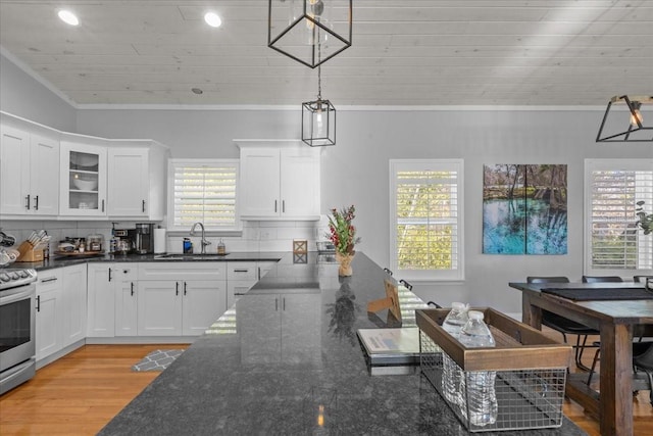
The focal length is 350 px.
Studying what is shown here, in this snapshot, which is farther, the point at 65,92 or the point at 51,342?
the point at 65,92

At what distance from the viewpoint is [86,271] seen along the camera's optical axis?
12.4 feet

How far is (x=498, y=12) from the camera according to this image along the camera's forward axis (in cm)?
278

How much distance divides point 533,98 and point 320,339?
4549 millimetres

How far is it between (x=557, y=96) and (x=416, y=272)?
9.15 ft

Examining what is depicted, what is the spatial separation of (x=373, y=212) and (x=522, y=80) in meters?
2.28

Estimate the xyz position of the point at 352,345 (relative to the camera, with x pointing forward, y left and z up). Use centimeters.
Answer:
(111, -8, -41)

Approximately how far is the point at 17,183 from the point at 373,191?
3.79 metres

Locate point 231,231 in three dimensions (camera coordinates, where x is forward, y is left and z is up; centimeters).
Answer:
(455, 124, -17)

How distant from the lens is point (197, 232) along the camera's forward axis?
4551 mm

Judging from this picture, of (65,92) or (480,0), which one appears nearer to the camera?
(480,0)

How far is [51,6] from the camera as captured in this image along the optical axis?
2.74 m

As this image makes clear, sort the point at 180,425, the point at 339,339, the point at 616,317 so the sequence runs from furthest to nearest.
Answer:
the point at 616,317 > the point at 339,339 > the point at 180,425

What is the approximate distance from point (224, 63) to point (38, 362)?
3.34m

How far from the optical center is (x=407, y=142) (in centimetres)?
464

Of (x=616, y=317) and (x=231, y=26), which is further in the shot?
(x=231, y=26)

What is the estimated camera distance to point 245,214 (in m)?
4.28

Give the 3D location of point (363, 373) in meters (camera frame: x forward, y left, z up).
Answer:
(0.91, -0.10, -0.41)

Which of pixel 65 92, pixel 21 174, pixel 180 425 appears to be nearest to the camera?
pixel 180 425

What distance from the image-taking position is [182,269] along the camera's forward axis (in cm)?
388

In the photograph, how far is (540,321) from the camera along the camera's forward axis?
295cm

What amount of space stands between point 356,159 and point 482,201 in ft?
5.72

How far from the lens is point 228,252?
4.55 meters
